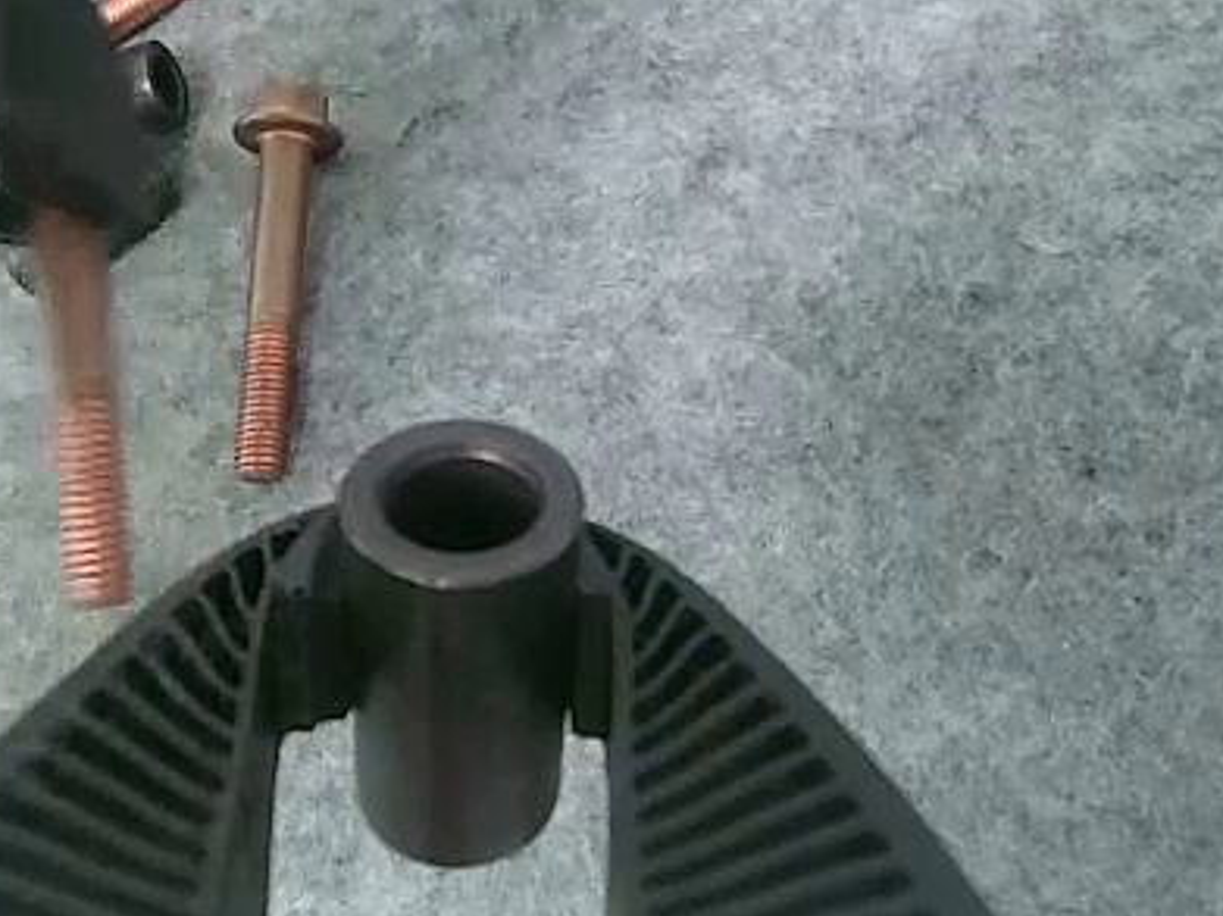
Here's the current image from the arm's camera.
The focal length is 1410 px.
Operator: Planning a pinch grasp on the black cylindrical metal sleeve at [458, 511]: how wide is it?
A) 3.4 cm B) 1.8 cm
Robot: B
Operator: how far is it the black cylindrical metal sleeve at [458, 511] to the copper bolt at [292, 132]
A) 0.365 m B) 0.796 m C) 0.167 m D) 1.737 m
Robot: C
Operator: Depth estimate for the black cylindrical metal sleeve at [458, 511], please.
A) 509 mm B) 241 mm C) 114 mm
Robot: C
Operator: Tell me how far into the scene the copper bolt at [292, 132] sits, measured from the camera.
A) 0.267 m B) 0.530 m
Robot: A
